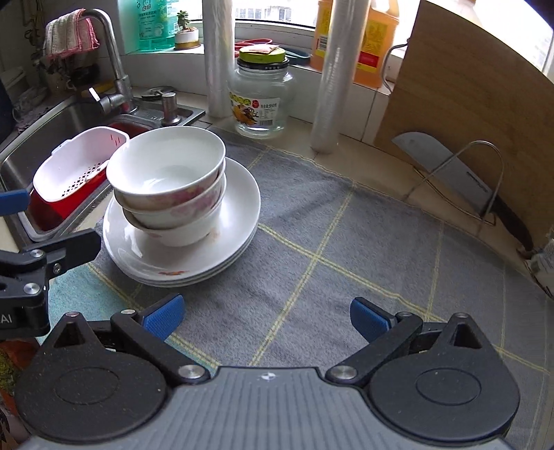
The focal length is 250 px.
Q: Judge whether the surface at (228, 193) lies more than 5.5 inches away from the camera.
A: yes
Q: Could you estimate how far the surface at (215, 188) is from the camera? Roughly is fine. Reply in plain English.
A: Along the camera's viewing axis, the surface at (215, 188) is 22 centimetres out.
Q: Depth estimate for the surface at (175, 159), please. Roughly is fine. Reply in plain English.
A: The range from the camera to the surface at (175, 159) is 25 centimetres.
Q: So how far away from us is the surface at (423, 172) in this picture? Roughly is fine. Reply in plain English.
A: The estimated depth of the surface at (423, 172) from the camera is 33 centimetres.
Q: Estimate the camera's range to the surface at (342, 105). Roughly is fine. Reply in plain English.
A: Looking through the camera, the surface at (342, 105) is about 34 centimetres away.
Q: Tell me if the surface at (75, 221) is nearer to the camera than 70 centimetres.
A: yes
